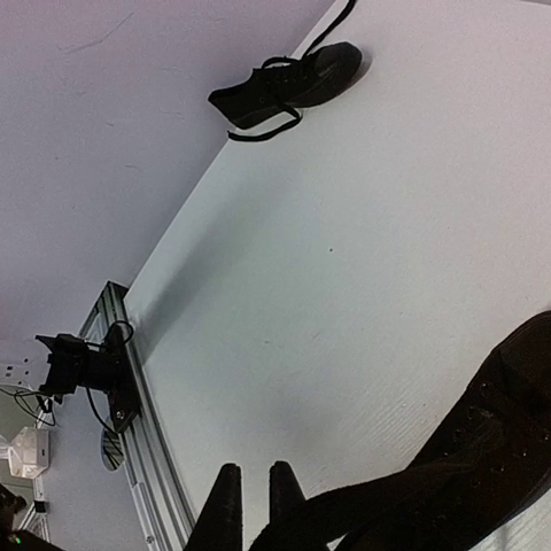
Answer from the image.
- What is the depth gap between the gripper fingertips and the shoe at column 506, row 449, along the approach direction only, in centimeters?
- 5.8 centimeters
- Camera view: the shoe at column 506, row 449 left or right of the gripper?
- Right
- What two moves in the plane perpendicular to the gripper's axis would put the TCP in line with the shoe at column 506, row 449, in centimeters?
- Right 14.4 centimeters, then down 8.5 centimeters
